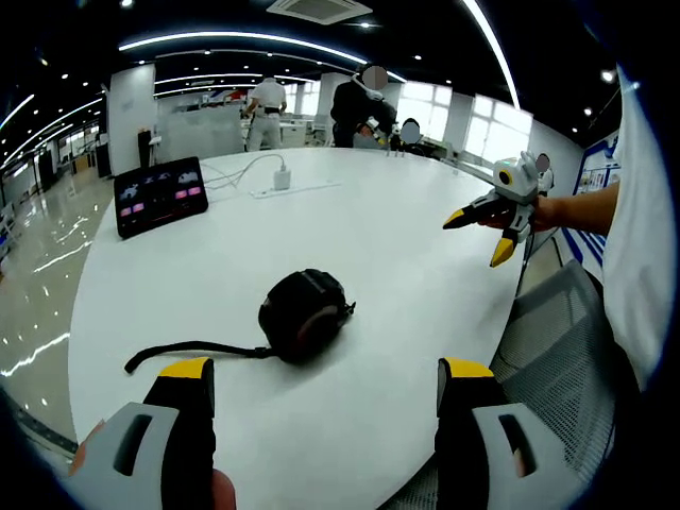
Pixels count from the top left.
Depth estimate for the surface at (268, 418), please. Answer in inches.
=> roughly 6.2 inches
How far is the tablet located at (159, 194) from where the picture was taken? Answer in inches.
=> roughly 14.8 inches
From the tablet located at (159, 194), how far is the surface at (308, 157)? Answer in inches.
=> roughly 28.8 inches
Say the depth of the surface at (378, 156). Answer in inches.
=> roughly 49.3 inches
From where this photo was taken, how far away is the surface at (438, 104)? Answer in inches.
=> roughly 159.5 inches
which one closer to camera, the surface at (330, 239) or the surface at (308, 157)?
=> the surface at (330, 239)
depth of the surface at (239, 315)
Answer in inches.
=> roughly 9.8 inches
